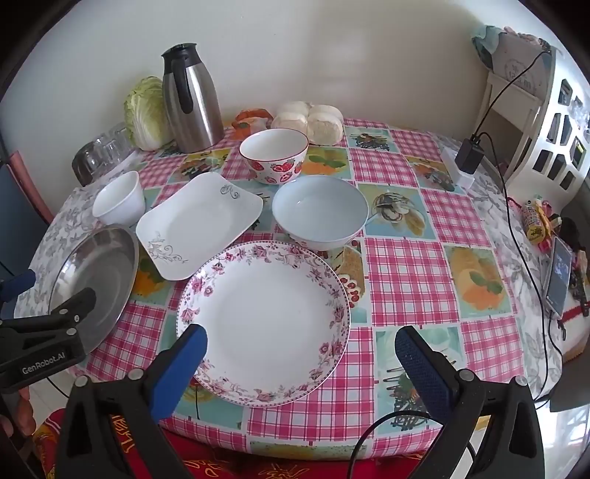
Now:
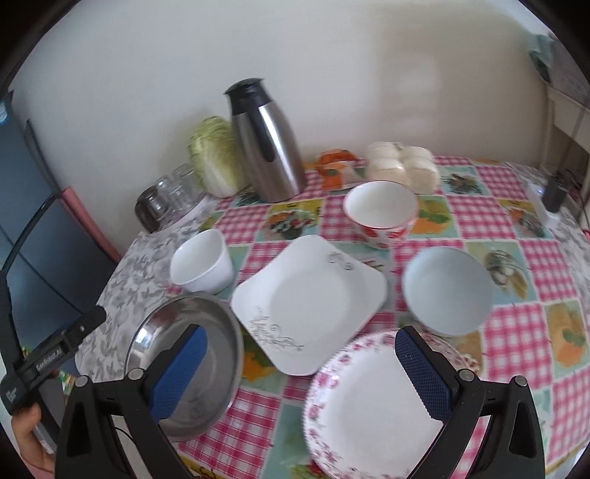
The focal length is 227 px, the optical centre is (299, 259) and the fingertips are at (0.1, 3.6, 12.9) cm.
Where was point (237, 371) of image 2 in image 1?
[131, 281]
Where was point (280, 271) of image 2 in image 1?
[179, 202]
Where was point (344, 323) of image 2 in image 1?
[224, 240]
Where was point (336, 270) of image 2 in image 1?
[226, 199]
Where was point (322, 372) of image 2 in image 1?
[196, 277]
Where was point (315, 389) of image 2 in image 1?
[189, 292]
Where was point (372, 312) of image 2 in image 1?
[247, 228]
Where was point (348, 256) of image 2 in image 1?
[237, 187]
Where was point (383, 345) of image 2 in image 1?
[255, 257]
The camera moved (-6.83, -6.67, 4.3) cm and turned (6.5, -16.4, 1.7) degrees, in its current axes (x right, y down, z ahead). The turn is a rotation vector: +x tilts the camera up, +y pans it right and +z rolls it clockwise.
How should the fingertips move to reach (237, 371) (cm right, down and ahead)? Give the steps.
In image 1: (131, 281)
Lens distortion: too large to triangulate
Depth by eye ≈ 23.1 cm
Right of the camera ≈ -7.0 cm
Down from the camera ≈ 12.8 cm
From the fingertips = (right, down, depth) - fingertips = (-7.0, 12.8, 23.1) - (0.1, 3.6, 12.9) = (-7.1, 9.2, 10.2) cm
Would closing now pinch that exact spot? no
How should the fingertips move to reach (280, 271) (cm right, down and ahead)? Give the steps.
In image 1: (179, 202)
Lens distortion: too large to triangulate
Depth by eye ≈ 33.8 cm
Right of the camera = (x - centre x) * depth / focal length = (280 - 299) * 33.8 / 227 = -2.8 cm
Down from the camera = (y - centre y) * depth / focal length = (271 - 259) * 33.8 / 227 = 1.8 cm
From the fingertips = (right, down, depth) - fingertips = (-2.8, 1.8, 33.8) - (0.1, 3.6, 12.9) = (-2.9, -1.8, 20.9) cm
Would closing now pinch that exact spot? no
